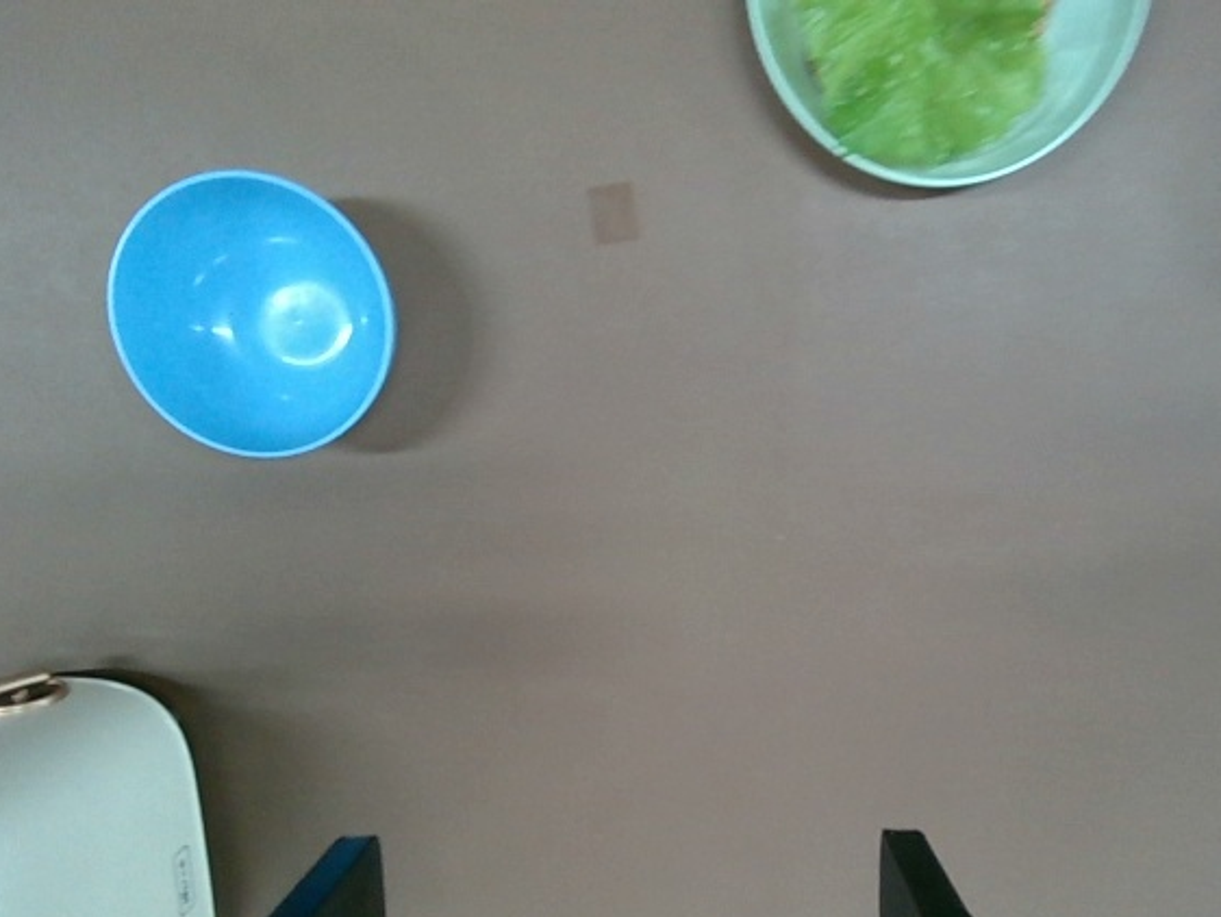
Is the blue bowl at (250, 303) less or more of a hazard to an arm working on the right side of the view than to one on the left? less
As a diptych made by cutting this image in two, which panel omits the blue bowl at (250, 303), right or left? right
